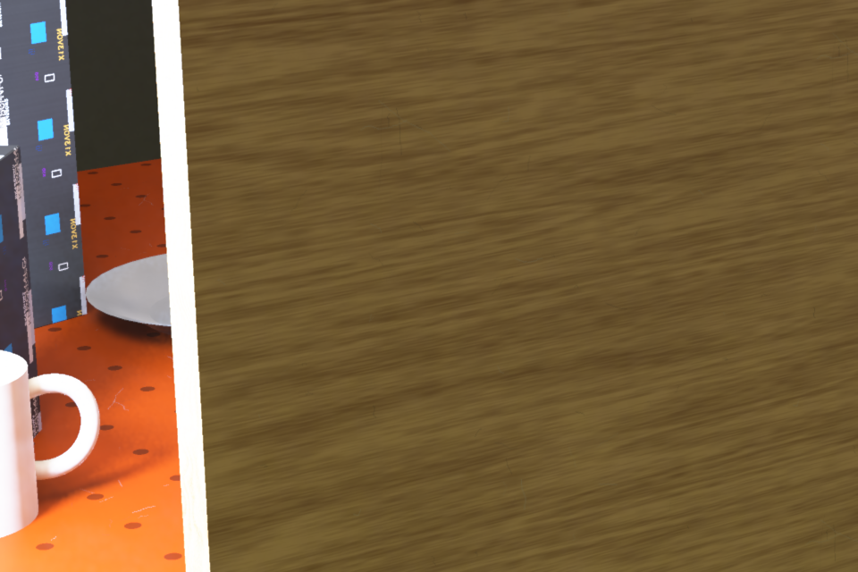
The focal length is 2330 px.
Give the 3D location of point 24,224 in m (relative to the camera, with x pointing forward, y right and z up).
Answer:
(1.309, -0.227, 0.034)

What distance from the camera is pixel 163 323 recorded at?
1.526 m

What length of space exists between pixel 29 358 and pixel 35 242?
0.212m

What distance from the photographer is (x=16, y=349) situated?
1.299 metres

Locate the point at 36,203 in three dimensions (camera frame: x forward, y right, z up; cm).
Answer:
(151.5, -25.5, 5.4)

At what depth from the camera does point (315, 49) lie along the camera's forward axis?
781 mm

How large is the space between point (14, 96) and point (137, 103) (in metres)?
2.974

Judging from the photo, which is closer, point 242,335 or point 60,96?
point 242,335

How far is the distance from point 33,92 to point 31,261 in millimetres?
111

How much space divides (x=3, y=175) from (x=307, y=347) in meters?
0.509

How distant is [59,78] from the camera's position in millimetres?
1510

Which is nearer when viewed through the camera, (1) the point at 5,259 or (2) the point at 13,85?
(1) the point at 5,259

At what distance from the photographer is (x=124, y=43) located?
172.91 inches

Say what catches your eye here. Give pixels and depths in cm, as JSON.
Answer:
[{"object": "mug", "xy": [20, 439], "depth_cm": 119.5}]

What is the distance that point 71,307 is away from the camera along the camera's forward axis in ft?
5.090

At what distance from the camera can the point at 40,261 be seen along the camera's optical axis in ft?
5.009

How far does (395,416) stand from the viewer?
0.832m

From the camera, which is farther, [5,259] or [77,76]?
[77,76]
